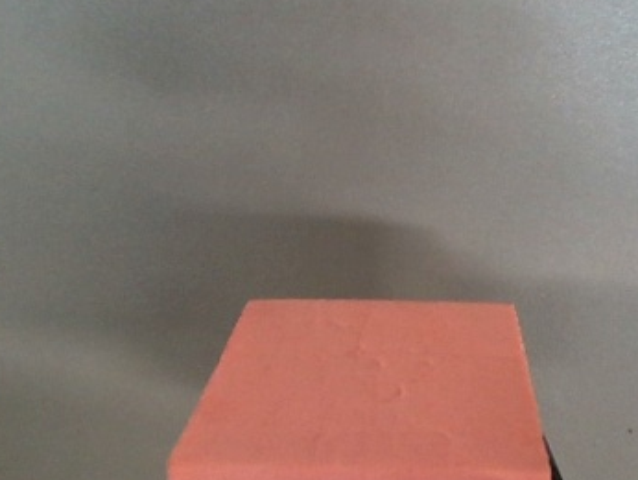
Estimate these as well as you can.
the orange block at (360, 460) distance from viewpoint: 117 millimeters
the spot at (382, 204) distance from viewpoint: 232 millimeters
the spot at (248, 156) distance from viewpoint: 237 millimeters
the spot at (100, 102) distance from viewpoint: 242 millimeters
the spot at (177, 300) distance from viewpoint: 258 millimeters
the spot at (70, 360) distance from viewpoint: 274 millimeters
